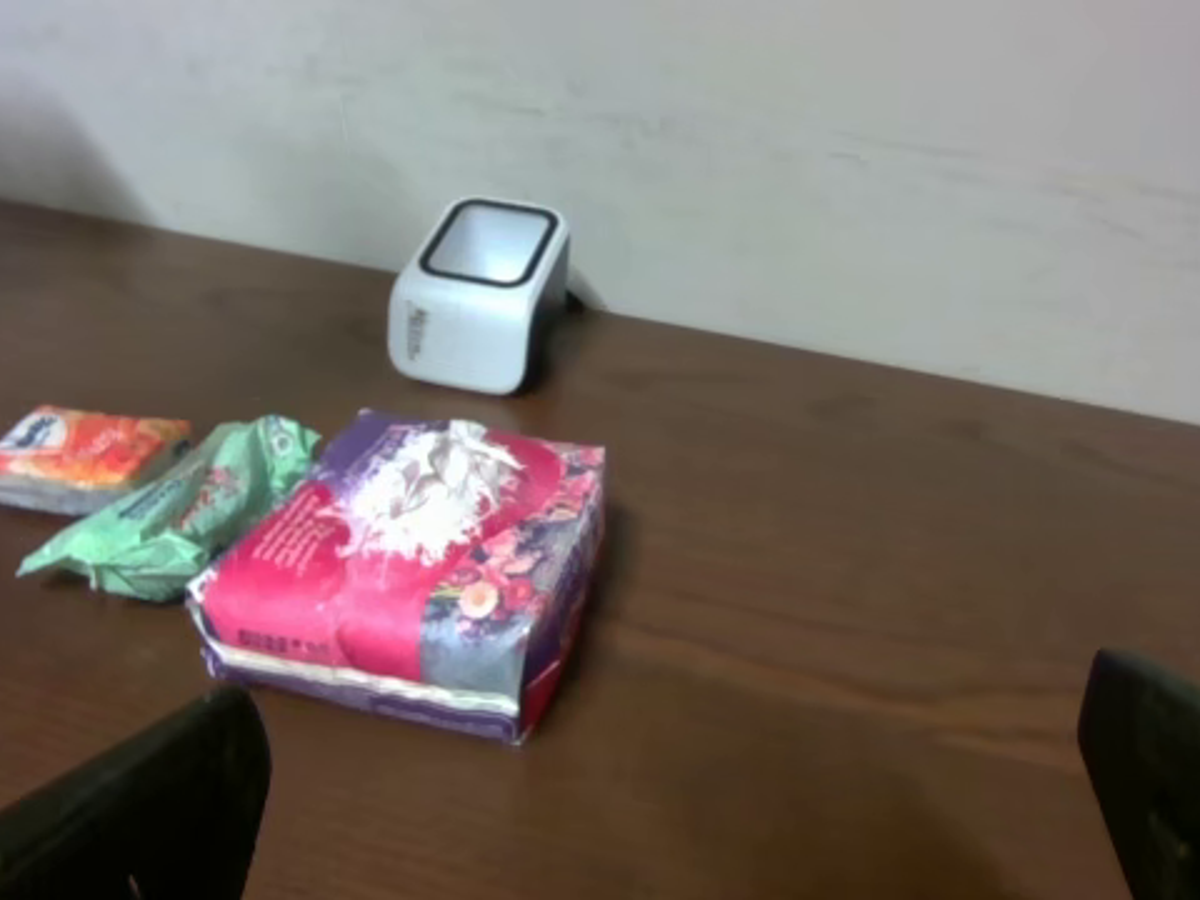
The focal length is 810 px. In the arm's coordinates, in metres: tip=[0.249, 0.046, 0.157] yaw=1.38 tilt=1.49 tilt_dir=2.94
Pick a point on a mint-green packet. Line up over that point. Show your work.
Mint-green packet: pixel (151, 538)
Spot straight below the gripper: below the image
Offset right in the image ≈ -0.180 m
Offset up in the image ≈ 0.183 m
Image right, in the arm's axes = (cos(yaw), sin(yaw)) = (cos(1.38), sin(1.38)) = (0.190, 0.982)
Image up, in the arm's axes = (-sin(yaw), cos(yaw)) = (-0.982, 0.190)
Move = offset right * image right + offset up * image up = -0.180 * (0.190, 0.982) + 0.183 * (-0.982, 0.190) = (-0.214, -0.142) m
Target = tip + move = (0.249, 0.046) + (-0.214, -0.142) = (0.035, -0.096) m
Length of the move = sqrt((-0.214)^2 + (-0.142)^2) = 0.257 m
Lined up already (within 0.02 m)? 0.257 >= 0.02, so no
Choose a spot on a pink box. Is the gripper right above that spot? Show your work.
Pink box: pixel (391, 603)
Spot straight below the gripper: below the image
Offset right in the image ≈ -0.076 m
Offset up in the image ≈ 0.139 m
Image right, in the arm's axes = (cos(yaw), sin(yaw)) = (cos(1.38), sin(1.38)) = (0.190, 0.982)
Image up, in the arm's axes = (-sin(yaw), cos(yaw)) = (-0.982, 0.190)
Move = offset right * image right + offset up * image up = -0.076 * (0.190, 0.982) + 0.139 * (-0.982, 0.190) = (-0.151, -0.048) m
Target = tip + move = (0.249, 0.046) + (-0.151, -0.048) = (0.098, -0.002) m
Length of the move = sqrt((-0.151)^2 + (-0.048)^2) = 0.158 m
Lined up (within 0.02 m)? 0.158 >= 0.02, so no
